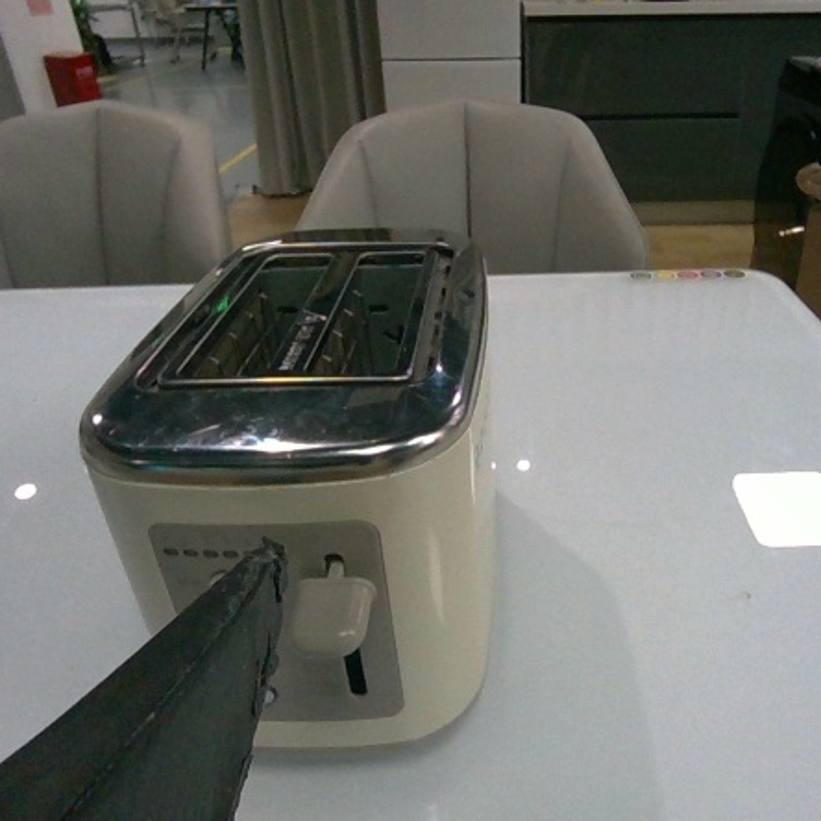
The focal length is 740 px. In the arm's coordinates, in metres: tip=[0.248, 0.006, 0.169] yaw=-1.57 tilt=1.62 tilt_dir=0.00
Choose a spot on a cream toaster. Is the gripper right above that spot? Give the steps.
Cream toaster: pixel (300, 490)
Going straight down, the gripper lands: below the image
Gap right in the image ≈ -0.079 m
Gap up in the image ≈ 0.132 m
Image right, in the arm's axes = (cos(yaw), sin(yaw)) = (cos(-1.57), sin(-1.57)) = (0.001, -1.000)
Image up, in the arm's axes = (-sin(yaw), cos(yaw)) = (1.000, 0.001)
Move = gap right × image right + gap up × image up = -0.079 × (0.001, -1.000) + 0.132 × (1.000, 0.001) = (0.132, 0.079) m
Target = tip + move = (0.248, 0.006) + (0.132, 0.079) = (0.380, 0.085) m
Length of the move = √(0.132² + 0.079²) = 0.154 m
Lined up (within 0.02 m)? 0.154 ≥ 0.02, so no
